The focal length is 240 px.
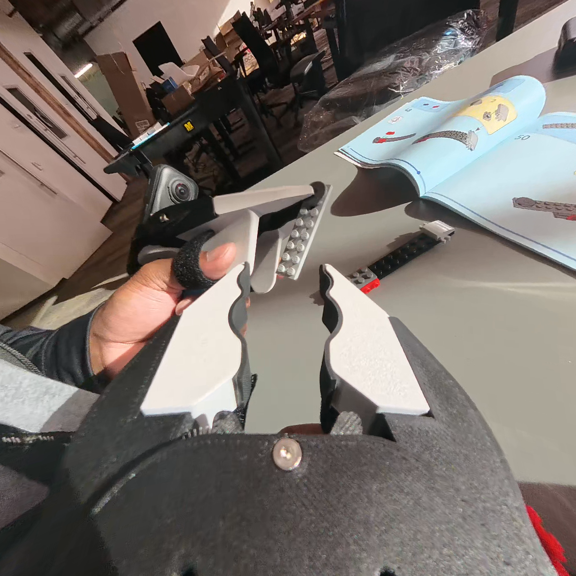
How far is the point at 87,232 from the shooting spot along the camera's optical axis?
3.565 m

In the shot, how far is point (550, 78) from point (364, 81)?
647 millimetres

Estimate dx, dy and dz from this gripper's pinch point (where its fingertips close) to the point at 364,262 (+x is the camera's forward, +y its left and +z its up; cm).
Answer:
(6.8, -7.2, 0.9)

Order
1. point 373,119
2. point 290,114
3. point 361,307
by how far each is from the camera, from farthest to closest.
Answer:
point 290,114 → point 373,119 → point 361,307

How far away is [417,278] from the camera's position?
0.620 feet

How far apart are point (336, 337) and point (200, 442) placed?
0.051 meters

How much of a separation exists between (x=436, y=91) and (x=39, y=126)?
5.860 metres

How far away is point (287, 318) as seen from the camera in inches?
8.80

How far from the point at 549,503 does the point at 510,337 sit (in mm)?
76

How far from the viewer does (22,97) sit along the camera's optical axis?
3778mm

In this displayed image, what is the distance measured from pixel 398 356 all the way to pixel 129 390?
3.16 inches

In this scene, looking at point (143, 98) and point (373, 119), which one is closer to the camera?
point (373, 119)

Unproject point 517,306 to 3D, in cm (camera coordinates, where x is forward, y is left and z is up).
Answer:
(14.9, -14.1, -1.1)

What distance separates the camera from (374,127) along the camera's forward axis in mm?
350

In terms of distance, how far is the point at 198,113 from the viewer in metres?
1.376

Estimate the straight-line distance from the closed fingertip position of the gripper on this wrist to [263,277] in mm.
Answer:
37

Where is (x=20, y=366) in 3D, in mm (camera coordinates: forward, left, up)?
(175, 193, -57)

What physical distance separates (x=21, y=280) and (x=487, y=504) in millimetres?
4318

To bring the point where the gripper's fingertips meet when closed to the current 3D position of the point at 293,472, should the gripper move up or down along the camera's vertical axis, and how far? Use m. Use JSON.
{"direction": "down", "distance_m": 0.052}

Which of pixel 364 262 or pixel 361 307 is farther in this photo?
pixel 364 262

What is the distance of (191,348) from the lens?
0.079 metres

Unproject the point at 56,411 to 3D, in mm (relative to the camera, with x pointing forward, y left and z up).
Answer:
(164, 156, -83)

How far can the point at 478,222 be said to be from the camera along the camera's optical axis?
0.621 ft

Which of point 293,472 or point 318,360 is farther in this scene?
point 318,360

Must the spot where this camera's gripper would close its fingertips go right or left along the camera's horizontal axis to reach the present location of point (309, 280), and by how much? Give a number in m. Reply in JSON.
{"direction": "right", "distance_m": 0.022}

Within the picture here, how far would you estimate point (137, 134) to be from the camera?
79.36 inches

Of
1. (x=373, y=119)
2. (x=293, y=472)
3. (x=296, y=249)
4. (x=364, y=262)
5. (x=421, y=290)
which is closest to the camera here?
(x=293, y=472)
